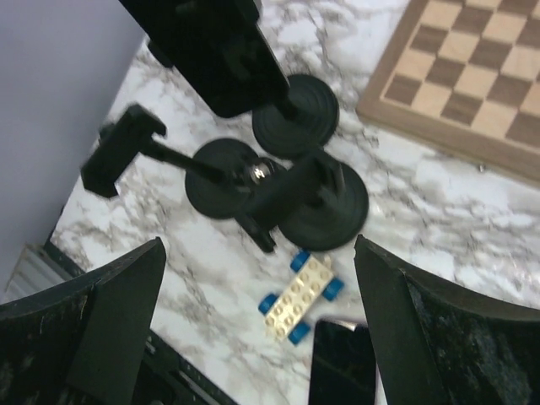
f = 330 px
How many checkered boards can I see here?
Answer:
There is one checkered board.
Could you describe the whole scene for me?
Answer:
The view looks down at a white surface with grey marble-like veining, where some black items with round bases stand near the middle. A light-coloured object with blue wheels and a flat black rectangular device lie nearer the camera, and part of a brown and tan checkered board is at the upper right. Two dark gripper fingers come in from the lower corners.
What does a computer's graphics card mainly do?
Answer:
It mainly processes and produces the images shown on the screen.
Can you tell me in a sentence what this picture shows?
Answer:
A gripper's dark fingers reach over a marble-patterned surface holding black stands, a small toy-like object with blue wheels, a flat black device and a checkered board.
Determine whether the point at (396, 310) is positioned at a distance of less than 0.17 metres from the camera.
Answer:
Yes.
